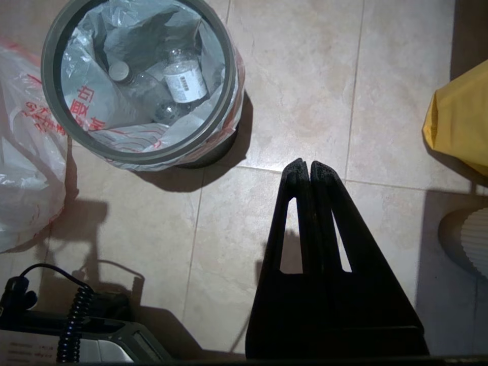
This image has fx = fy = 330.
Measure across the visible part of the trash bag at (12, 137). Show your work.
True size ≈ 41.6 cm
Edge pixels: (12, 42), (12, 247)
Apparent size = 247 - 42 = 205 px
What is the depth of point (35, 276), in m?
0.69
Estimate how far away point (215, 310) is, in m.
0.69
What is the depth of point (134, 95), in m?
0.53
